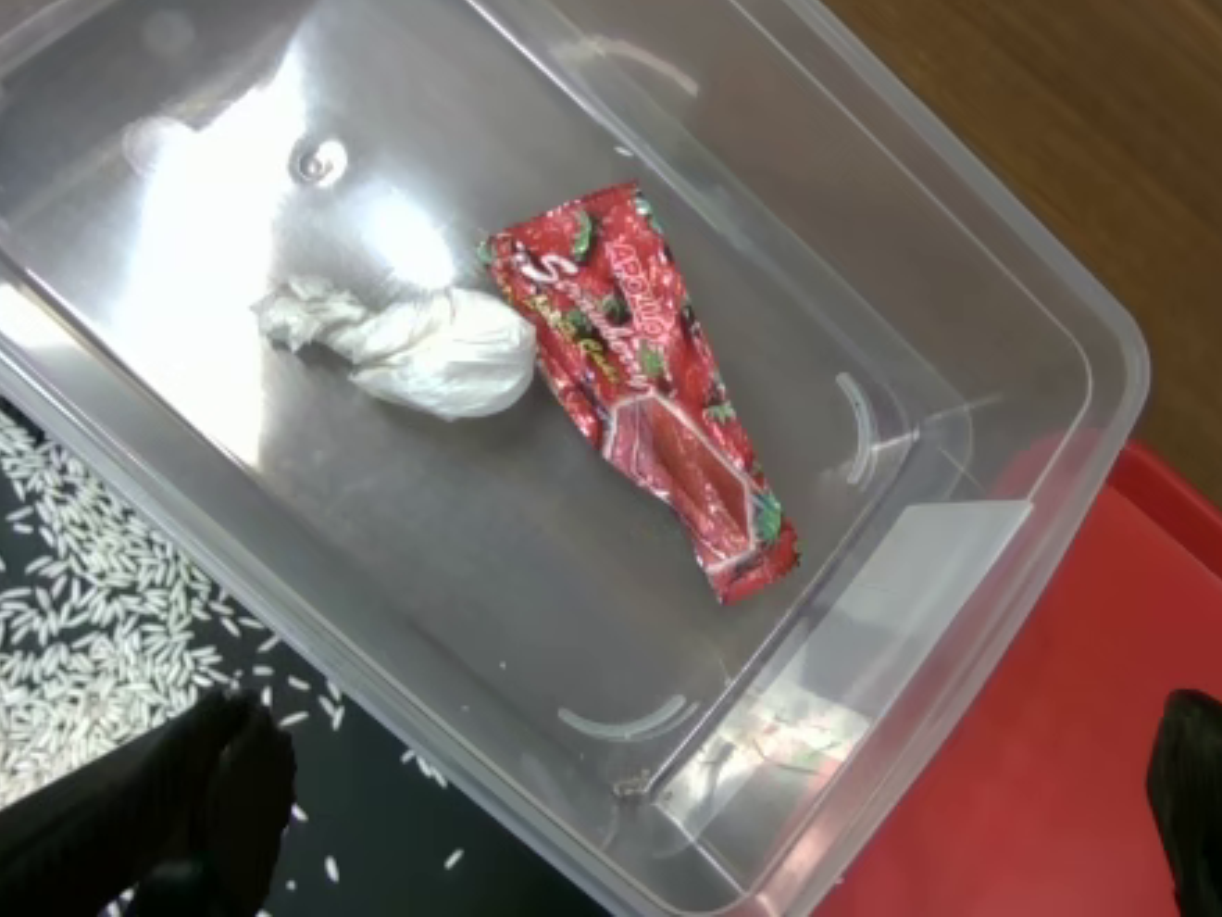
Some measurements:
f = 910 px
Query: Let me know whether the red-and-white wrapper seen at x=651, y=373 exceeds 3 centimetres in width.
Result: yes
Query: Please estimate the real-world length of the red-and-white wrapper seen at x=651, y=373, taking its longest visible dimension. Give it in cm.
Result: 13.6
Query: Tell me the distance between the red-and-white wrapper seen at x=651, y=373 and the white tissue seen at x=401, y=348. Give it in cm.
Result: 7.5
